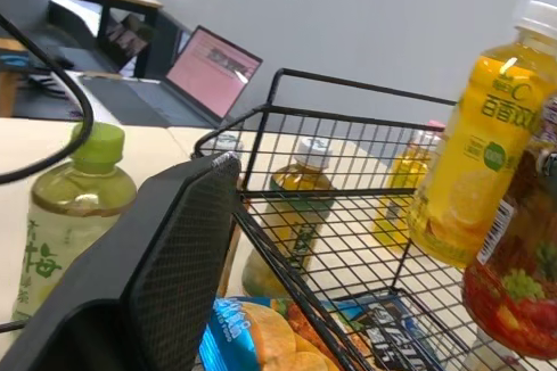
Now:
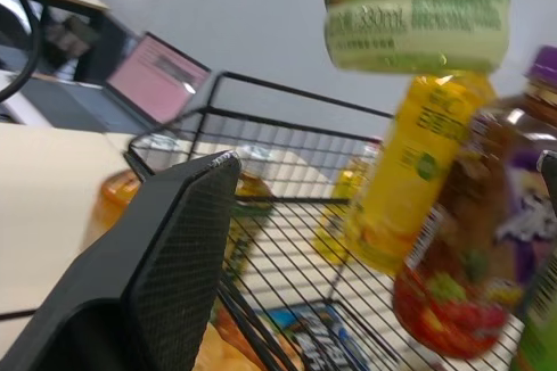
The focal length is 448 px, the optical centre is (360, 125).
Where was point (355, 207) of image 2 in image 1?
[420, 199]
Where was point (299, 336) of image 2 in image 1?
[367, 328]
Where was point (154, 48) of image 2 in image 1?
[206, 41]
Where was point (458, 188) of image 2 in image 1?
[529, 179]
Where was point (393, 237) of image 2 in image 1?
[461, 229]
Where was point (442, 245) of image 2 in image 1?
[515, 240]
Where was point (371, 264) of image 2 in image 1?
[439, 257]
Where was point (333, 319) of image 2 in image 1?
[400, 310]
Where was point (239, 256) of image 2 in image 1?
[303, 248]
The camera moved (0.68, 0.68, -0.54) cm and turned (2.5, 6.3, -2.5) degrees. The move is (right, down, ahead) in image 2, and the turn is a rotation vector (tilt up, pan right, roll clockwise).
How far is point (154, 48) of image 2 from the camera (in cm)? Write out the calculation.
Match in image 1: (206, 41)
Lens distortion: small
Without the rotation = (206, 41) rotated by (-2.5, -6.3, 2.5) degrees = (154, 50)
Shift in y = 50 − 48 = 2 px, too small to triangulate
Estimated depth ≈ 127.7 cm
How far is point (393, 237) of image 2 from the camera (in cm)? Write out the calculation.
Match in image 1: (461, 229)
Lens distortion: small
Without the rotation = (461, 229) rotated by (-2.5, -6.3, 2.5) degrees = (406, 251)
Shift in y = 251 − 237 = 14 px
Pixels from centre = 251 − 125 = 126 px
Depth = (focal length × move down − pixels from centre × move ahead) / shift = (448 × 0.68 − 126 × (-0.54)) / 14 = (304.64 − (-68.04)) / 14 = 372.68 / 14 = 26.6 cm
